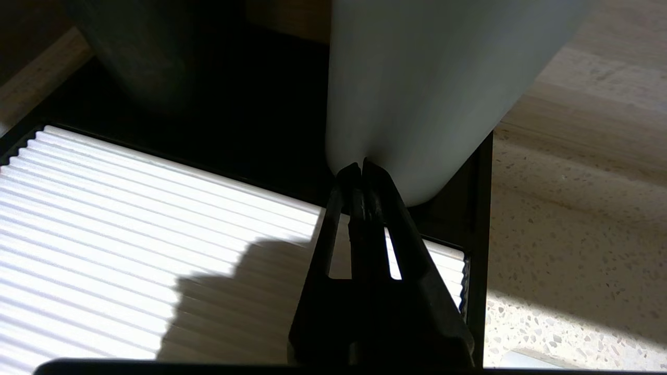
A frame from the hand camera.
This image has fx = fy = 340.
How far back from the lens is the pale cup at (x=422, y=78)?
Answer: 9.3 centimeters
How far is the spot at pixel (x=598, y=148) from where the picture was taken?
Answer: 20.1 centimeters
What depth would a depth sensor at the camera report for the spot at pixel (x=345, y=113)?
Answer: 12.0 centimeters
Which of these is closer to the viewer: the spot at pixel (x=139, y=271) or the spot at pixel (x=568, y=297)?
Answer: The spot at pixel (x=139, y=271)
